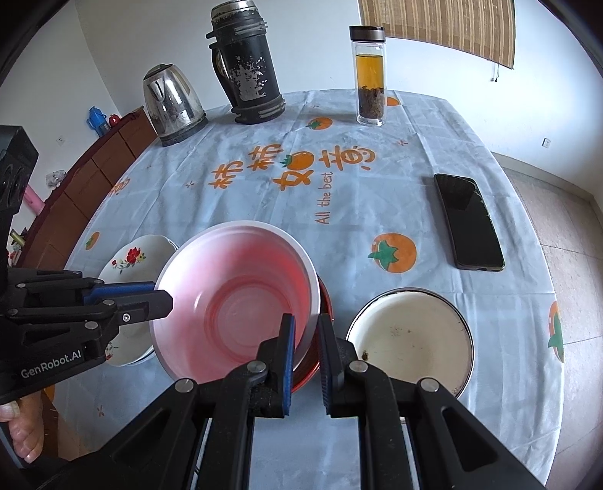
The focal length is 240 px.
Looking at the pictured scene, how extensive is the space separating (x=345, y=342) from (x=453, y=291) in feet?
0.59

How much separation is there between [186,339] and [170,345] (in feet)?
0.05

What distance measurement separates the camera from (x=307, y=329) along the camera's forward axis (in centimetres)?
11.7

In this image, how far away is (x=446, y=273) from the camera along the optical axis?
0.22m

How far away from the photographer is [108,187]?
156.5 centimetres

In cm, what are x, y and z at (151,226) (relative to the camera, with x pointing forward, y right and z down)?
(35.3, -26.5, -3.7)

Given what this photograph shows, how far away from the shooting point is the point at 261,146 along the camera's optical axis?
0.43 metres

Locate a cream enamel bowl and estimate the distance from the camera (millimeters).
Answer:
[410, 337], 192 millimeters

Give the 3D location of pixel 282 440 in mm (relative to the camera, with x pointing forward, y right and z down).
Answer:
(153, -17, 173)

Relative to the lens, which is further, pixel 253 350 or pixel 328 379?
pixel 253 350

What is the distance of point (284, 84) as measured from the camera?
4.973ft

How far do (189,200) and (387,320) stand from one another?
0.35 m

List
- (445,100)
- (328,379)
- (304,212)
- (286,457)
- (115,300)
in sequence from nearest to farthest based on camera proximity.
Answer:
(328,379) → (115,300) → (286,457) → (304,212) → (445,100)

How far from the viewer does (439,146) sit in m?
0.36

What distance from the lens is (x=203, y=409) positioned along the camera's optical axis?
0.06 metres

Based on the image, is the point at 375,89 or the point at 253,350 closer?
the point at 253,350

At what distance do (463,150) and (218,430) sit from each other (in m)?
0.51

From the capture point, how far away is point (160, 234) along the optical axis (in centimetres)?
33.5
